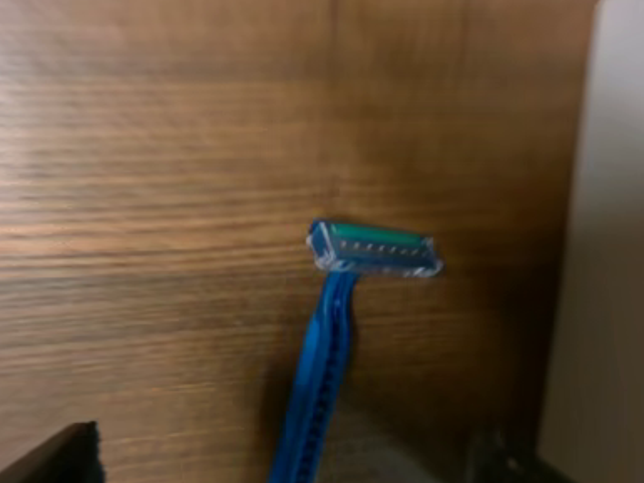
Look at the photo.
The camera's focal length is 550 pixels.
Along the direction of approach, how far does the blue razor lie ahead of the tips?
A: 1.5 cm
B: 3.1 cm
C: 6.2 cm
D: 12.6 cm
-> C
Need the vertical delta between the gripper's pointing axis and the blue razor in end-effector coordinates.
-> 1.0 cm up.
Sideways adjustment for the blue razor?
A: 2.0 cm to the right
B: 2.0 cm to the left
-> A
